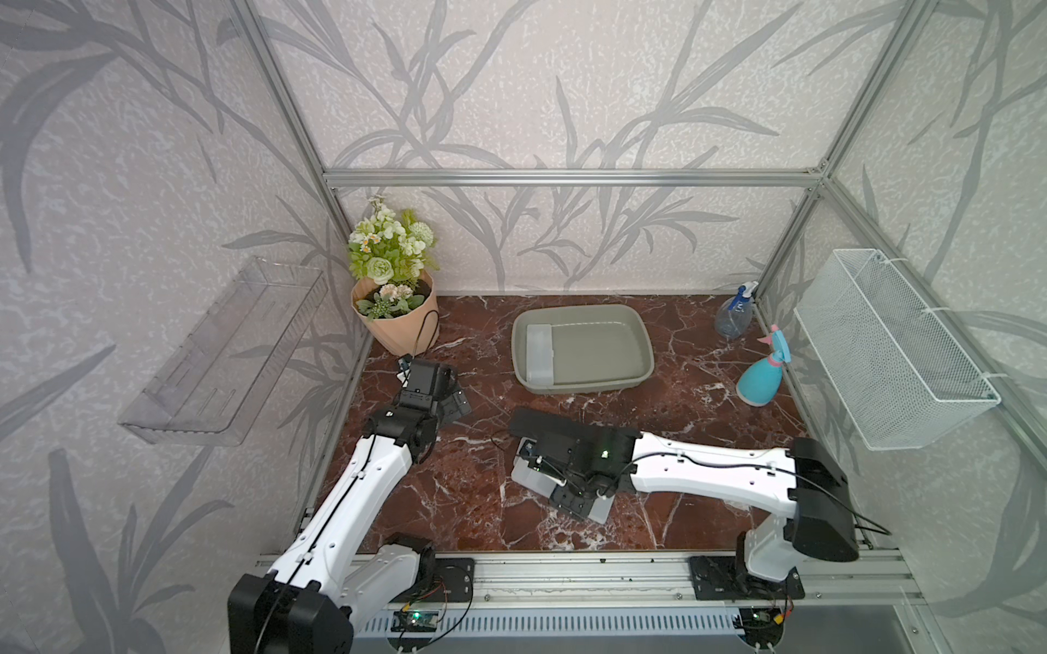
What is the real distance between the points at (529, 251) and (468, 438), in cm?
54.6
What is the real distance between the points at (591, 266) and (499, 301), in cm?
29.6
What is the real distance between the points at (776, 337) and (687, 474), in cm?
55.0
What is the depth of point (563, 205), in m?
1.05
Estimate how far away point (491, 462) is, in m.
0.90
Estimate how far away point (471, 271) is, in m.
1.21
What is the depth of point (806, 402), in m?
1.05
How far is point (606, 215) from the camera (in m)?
1.07
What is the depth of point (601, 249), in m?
1.16
